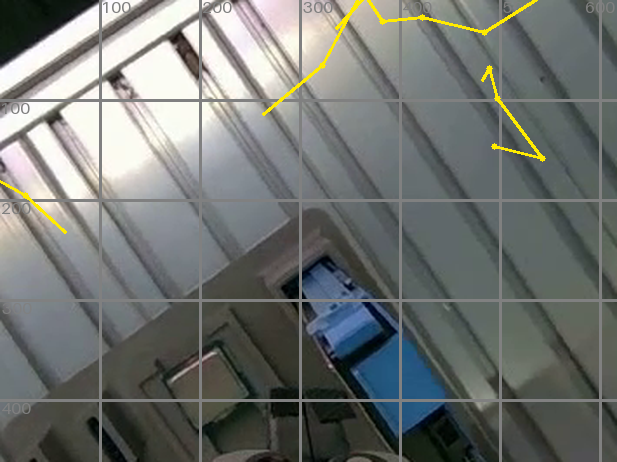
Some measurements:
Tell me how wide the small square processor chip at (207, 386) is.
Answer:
About 0.033 m.
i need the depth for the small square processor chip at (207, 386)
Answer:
About 0.352 m.
